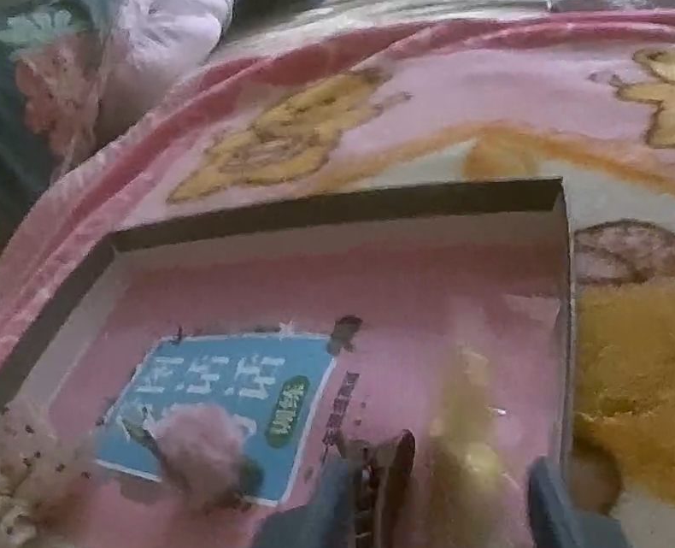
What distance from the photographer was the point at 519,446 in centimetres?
16.3

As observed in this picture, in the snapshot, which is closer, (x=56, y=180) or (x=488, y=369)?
(x=488, y=369)

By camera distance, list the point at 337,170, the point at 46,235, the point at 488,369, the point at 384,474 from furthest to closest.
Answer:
the point at 46,235 → the point at 337,170 → the point at 488,369 → the point at 384,474

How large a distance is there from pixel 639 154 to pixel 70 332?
376mm

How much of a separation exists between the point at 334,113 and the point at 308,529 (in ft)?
1.381

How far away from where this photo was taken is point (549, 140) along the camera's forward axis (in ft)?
1.036

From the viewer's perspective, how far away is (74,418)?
0.265 metres

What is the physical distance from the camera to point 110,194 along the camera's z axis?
0.532 m

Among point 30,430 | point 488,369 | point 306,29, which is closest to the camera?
point 488,369

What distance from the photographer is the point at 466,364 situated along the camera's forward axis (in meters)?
0.199

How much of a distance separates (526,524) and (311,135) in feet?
1.199

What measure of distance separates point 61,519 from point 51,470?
2.7 cm

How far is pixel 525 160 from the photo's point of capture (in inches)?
12.01

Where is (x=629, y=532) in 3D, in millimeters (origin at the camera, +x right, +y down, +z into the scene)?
(87, 78, 128)

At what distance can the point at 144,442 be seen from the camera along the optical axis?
0.193m

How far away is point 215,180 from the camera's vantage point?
436 mm

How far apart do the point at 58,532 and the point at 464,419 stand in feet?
0.651

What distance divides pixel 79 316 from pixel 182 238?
8.9 centimetres

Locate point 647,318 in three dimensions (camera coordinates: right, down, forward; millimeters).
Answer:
(126, 16, 187)

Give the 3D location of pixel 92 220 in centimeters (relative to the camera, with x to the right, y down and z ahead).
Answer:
(-24.8, -5.9, 48.6)

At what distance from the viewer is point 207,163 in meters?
0.478

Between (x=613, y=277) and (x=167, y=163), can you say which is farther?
(x=167, y=163)

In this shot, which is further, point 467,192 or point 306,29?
point 306,29
